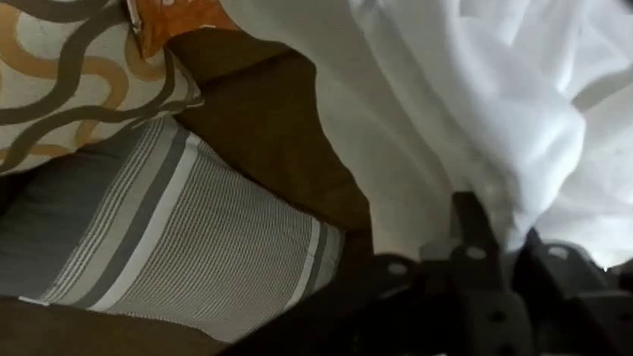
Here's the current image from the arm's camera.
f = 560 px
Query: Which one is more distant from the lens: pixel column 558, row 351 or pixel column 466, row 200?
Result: Pixel column 466, row 200
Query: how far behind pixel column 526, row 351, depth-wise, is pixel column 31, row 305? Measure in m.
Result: 0.843 m
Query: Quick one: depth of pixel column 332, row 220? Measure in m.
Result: 1.102 m
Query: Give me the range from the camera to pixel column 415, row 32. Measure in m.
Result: 0.149 m
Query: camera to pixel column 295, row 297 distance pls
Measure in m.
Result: 1.055 m
